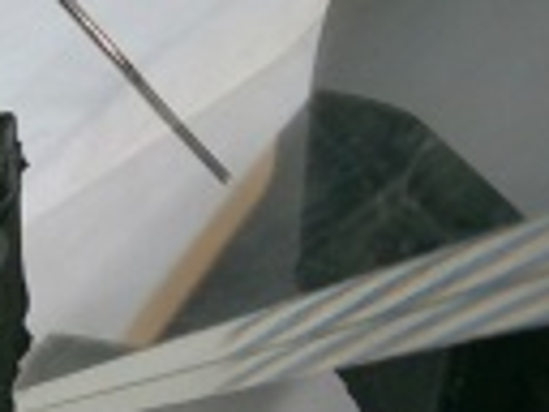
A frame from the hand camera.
Out of the spot at pixel column 508, row 349 and the spot at pixel column 92, row 105, which one is the farther away?
the spot at pixel column 92, row 105
At what distance from the camera does the spot at pixel column 152, row 45 appear? A rough figure will do.
roughly 45 cm
How far away from the viewer does the spot at pixel column 310, row 384 sit? A rough figure will do.
roughly 27 cm
how far is it the spot at pixel column 152, row 45 to the spot at pixel column 508, row 349
A rough figure will do.
roughly 38 cm
